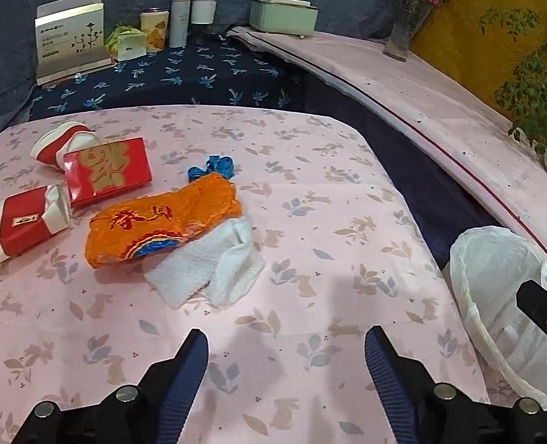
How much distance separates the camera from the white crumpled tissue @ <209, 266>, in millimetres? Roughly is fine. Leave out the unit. 228
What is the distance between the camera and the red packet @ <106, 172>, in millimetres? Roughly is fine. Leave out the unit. 275
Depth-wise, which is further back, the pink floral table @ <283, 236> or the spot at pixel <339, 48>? spot at pixel <339, 48>
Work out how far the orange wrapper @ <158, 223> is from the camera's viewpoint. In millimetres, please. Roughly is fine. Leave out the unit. 229
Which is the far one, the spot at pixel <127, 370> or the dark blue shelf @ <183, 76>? dark blue shelf @ <183, 76>
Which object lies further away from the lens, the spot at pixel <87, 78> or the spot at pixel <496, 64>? spot at pixel <496, 64>
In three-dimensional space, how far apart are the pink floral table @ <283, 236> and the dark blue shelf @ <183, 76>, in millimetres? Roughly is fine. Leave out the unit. 564
